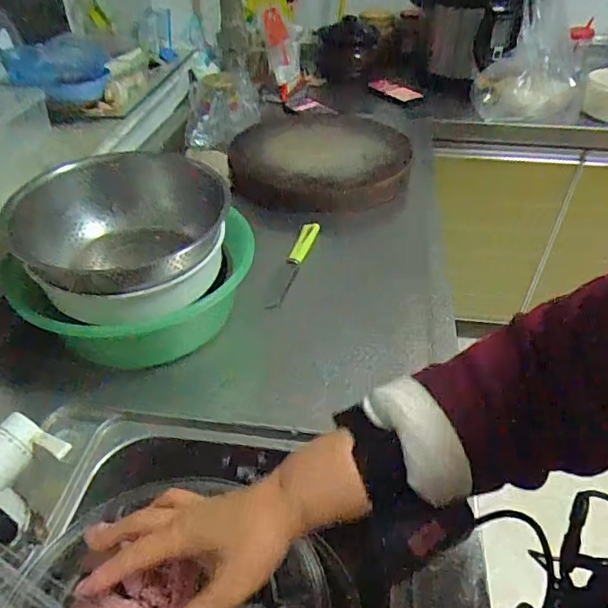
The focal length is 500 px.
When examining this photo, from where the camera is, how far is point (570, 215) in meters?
1.245

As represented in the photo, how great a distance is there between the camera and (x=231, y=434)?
1.751 feet

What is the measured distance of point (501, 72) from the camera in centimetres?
103.2

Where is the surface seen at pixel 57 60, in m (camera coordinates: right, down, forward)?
(-0.356, -0.352, 0.722)

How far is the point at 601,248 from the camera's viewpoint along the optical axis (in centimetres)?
127.5

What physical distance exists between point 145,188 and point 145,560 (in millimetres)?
431

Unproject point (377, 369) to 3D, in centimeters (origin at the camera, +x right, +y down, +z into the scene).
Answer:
(8.6, 7.7, 58.3)

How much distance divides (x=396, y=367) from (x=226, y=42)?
103.7 centimetres

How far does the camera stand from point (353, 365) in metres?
0.592

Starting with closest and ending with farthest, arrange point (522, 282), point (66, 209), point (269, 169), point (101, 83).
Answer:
point (66, 209)
point (101, 83)
point (269, 169)
point (522, 282)

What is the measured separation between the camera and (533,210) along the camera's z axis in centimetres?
130.9

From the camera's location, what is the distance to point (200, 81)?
1.084 metres

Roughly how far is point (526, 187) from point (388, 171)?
57.1cm

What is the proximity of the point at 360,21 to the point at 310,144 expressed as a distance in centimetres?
59.4

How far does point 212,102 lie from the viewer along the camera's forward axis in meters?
1.066

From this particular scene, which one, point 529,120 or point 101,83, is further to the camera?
point 529,120

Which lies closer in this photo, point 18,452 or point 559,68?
point 18,452

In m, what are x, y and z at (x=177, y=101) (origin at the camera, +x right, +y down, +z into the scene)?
(-0.261, -0.418, 1.030)

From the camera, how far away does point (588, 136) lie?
3.627 feet

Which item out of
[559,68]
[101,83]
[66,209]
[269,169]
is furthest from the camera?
[559,68]

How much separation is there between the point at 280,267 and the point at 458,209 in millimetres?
753

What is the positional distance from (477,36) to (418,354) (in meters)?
0.876

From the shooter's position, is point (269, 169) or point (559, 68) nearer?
point (269, 169)
